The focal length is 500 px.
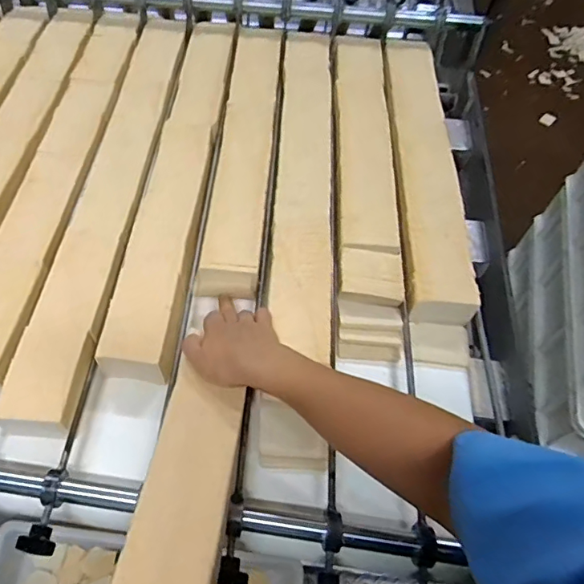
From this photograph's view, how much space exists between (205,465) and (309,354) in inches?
7.02

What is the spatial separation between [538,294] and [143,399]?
100.2cm

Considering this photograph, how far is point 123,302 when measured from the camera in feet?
1.90

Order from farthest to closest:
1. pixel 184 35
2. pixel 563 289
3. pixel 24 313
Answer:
1. pixel 563 289
2. pixel 184 35
3. pixel 24 313

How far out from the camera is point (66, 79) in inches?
31.62

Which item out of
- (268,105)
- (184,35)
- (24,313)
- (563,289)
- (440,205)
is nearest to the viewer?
(24,313)

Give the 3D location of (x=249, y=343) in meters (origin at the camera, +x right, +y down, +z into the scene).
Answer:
(-0.046, 0.054, 0.499)

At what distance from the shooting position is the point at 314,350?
1.866ft

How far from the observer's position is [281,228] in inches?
26.51

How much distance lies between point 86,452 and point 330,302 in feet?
1.09

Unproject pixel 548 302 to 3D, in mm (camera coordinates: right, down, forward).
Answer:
(562, 30, 1197)

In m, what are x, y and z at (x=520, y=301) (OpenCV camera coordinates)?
(0.551, 0.029, 1.311)

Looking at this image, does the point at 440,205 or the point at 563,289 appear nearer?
the point at 440,205

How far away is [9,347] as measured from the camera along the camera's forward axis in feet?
1.75

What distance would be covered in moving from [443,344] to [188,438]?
0.34 meters

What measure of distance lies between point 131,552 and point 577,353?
0.93 metres

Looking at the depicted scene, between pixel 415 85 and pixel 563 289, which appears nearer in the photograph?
pixel 415 85

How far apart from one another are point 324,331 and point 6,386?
0.36 metres

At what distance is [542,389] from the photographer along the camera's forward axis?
1.09 meters

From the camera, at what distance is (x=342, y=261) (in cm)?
65.1

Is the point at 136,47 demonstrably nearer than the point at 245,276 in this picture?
No

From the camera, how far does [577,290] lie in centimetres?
110.0

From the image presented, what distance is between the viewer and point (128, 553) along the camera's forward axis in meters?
0.38
